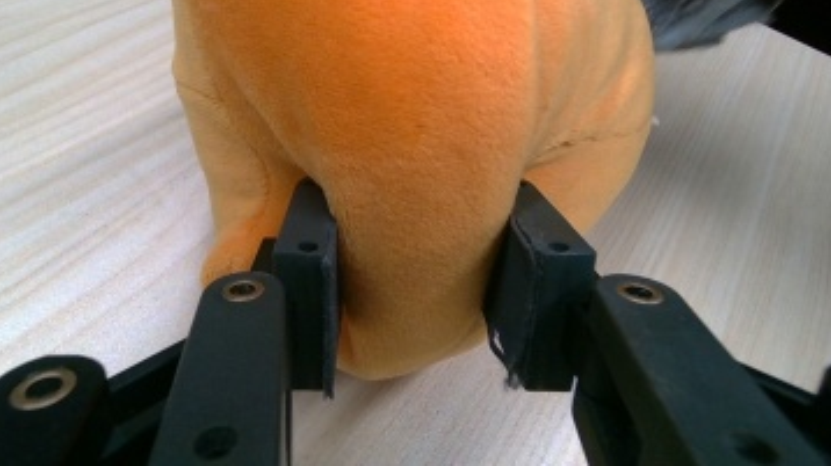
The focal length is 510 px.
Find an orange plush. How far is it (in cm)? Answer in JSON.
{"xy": [409, 84], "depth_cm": 7.3}
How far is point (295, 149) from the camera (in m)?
0.086
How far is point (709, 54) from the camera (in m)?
0.301
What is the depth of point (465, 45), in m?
0.072
